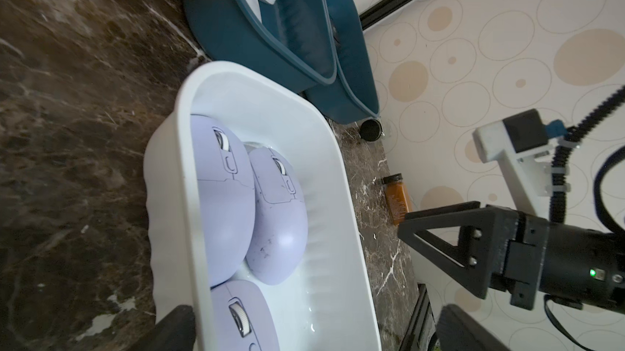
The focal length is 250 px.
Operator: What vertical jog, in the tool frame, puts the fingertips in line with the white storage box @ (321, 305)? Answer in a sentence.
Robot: In the gripper's frame, the vertical correction needed to align with the white storage box @ (321, 305) is 12.0 centimetres down.
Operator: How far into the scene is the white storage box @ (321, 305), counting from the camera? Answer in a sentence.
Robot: The white storage box is at a depth of 23.7 centimetres.
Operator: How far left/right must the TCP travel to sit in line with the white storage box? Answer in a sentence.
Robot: The sideways correction needed to align the end effector with the white storage box is 0.6 centimetres to the right.
